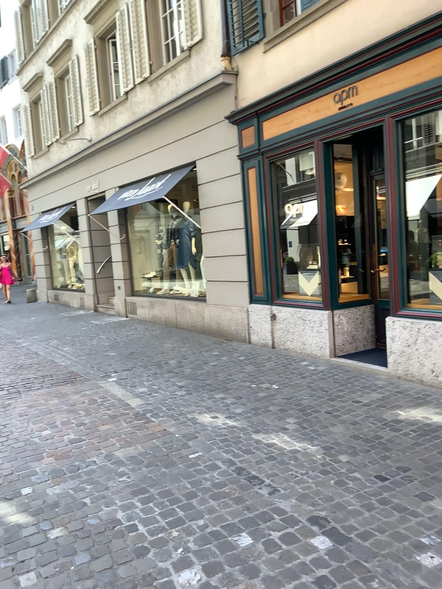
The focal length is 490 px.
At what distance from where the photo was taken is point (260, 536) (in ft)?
8.60

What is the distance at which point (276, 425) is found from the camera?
4191mm

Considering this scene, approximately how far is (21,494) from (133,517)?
91 cm

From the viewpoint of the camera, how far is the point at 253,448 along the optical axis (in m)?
3.75

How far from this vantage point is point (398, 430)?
3943 mm

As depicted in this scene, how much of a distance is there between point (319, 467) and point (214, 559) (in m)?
1.19

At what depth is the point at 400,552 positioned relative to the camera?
245 cm

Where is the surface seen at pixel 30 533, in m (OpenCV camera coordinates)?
(-1.09, 1.36, 2.78)

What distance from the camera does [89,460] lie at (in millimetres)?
3672

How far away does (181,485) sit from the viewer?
3.21 metres

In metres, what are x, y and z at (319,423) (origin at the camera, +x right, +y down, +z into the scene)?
(0.84, 1.11, 4.19)

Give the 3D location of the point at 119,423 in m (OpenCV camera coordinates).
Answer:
(-0.92, 1.18, 4.44)

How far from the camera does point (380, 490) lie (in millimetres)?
3055

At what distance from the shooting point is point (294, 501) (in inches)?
116
